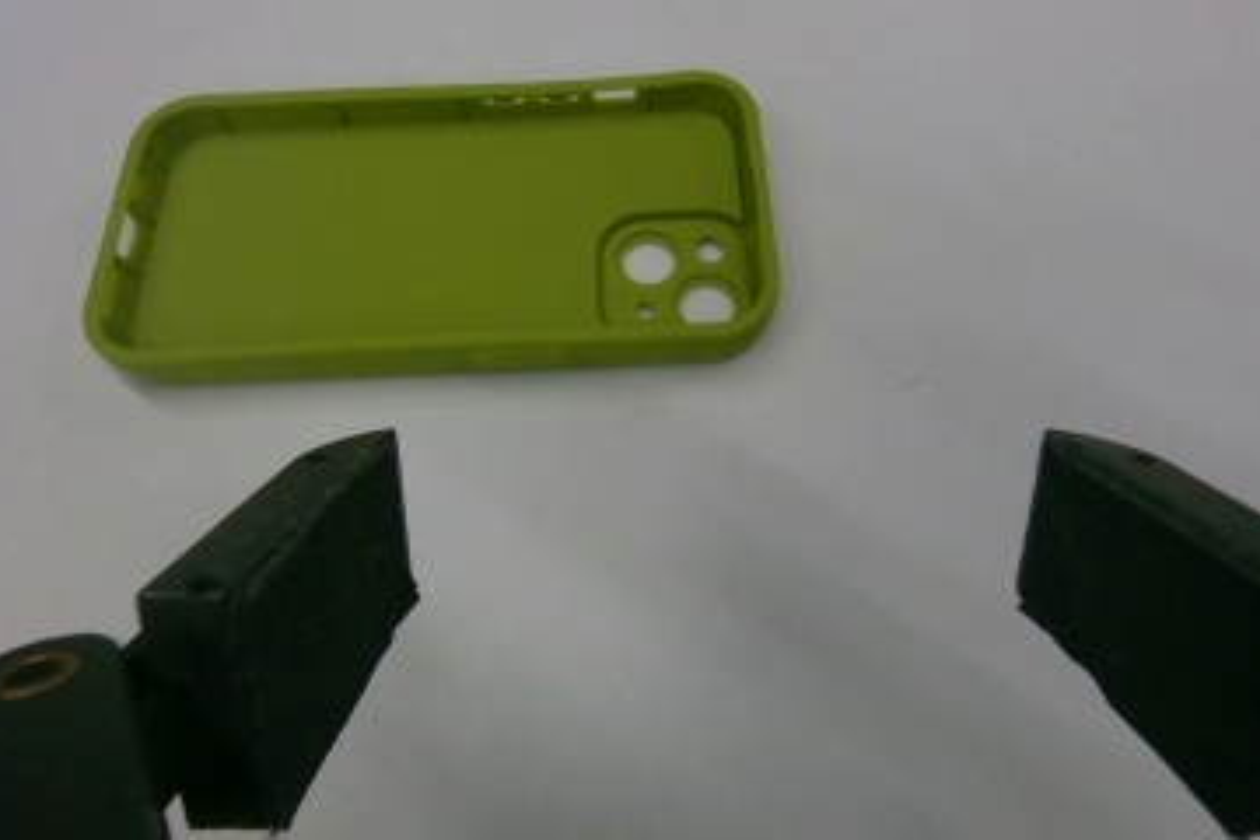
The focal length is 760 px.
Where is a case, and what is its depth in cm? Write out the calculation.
Pixel: (435, 236)
Endpoints: (102, 246), (770, 213)
Apparent span = sqrt((770 - 102)^2 + (246 - 213)^2) = 669 px
Physical span ≈ 15.4 cm
Depth = focal length * physical span / apparent span = 760 * 15.4 / 669 = 17.5 cm
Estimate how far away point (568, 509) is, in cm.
16.1
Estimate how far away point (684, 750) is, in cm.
14.2
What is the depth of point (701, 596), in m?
0.15
